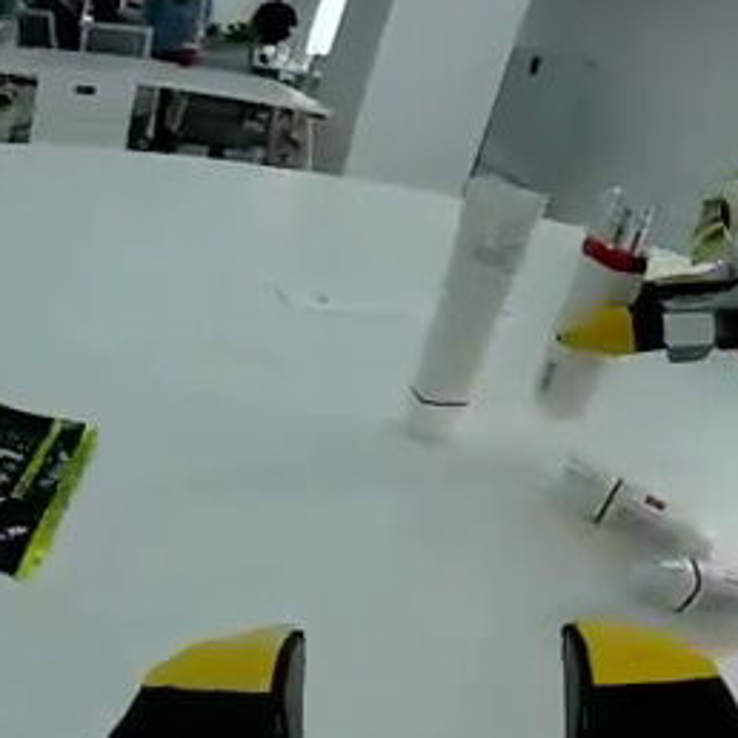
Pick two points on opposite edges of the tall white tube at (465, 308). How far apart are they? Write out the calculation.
True size: about 16.1 cm
Edge pixels: (430, 409), (511, 183)
Apparent size = sqrt((511 - 430)^2 + (409 - 183)^2) = 240 px
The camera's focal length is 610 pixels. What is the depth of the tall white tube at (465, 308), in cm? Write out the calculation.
Depth = focal length * true size / apparent size = 610 * 16.1 / 240 = 40.9 cm
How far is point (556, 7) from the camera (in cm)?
333.0
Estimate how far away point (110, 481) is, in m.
0.296
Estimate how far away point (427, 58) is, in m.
2.628
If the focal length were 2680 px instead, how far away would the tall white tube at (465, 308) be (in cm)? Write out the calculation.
Depth = focal length * true size / apparent size = 2680 * 16.1 / 240 = 179.8 cm
